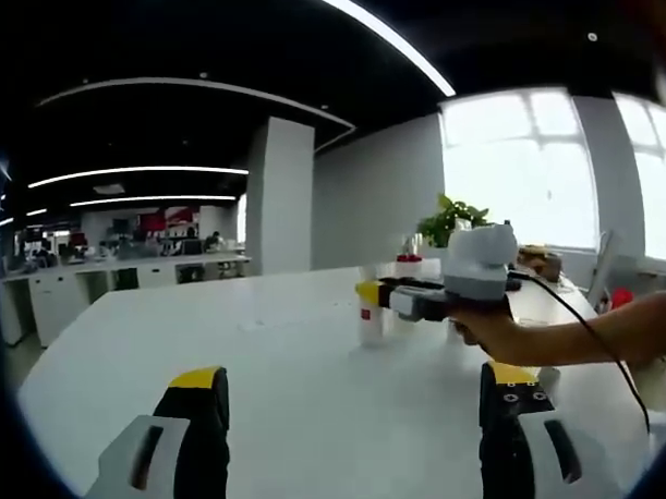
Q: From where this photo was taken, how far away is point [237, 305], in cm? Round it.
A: 53 centimeters
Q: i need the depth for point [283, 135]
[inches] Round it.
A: 108 inches
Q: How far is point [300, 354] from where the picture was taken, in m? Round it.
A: 0.30 meters
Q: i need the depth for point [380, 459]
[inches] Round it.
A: 4 inches
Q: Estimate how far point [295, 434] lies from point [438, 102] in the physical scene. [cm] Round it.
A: 312 centimeters
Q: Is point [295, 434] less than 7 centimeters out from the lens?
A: no
